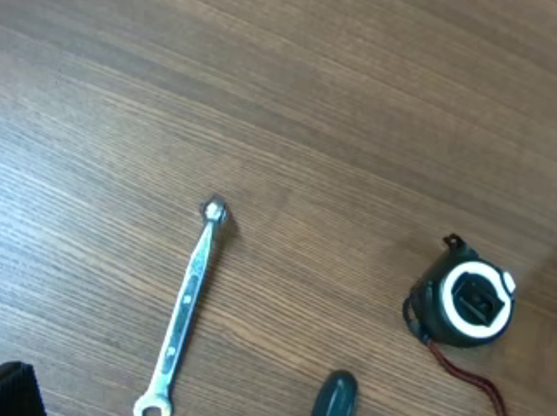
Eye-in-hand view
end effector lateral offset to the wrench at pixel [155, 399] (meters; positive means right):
-0.084
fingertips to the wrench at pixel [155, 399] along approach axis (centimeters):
15.2
